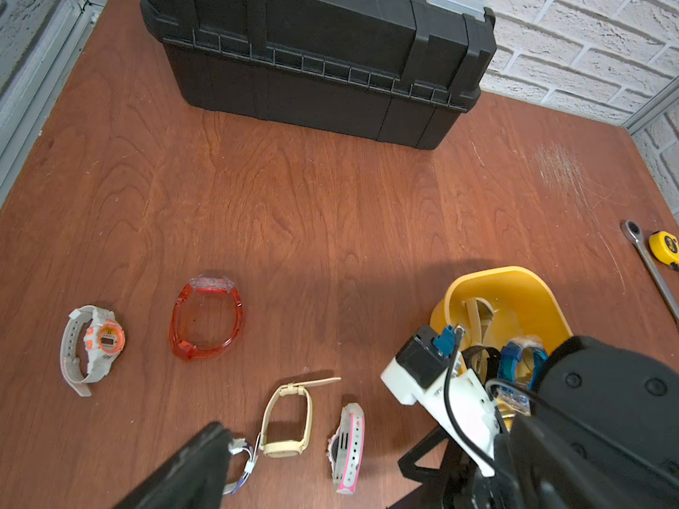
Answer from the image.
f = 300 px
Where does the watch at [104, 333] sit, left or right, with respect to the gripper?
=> Left.
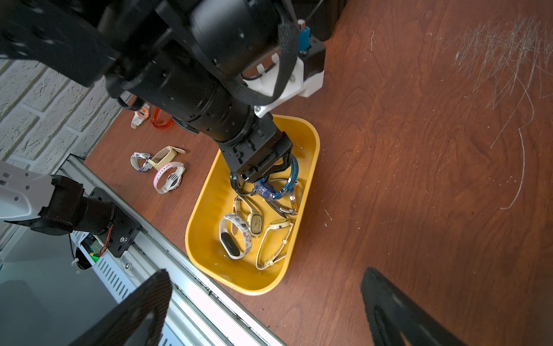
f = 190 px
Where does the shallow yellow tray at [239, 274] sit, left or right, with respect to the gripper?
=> Left.
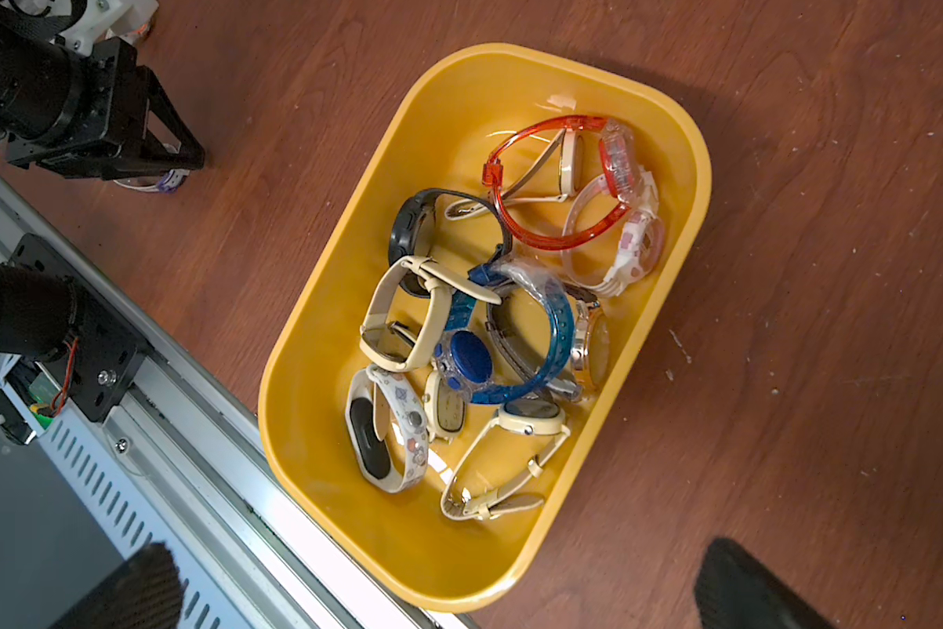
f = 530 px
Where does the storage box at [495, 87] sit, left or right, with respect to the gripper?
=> Right.
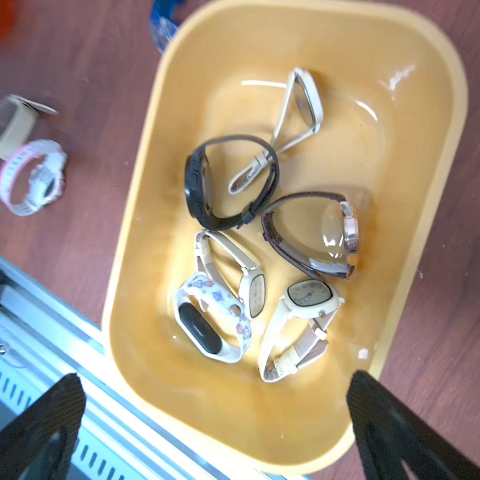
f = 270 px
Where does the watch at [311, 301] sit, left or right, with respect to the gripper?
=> Right.
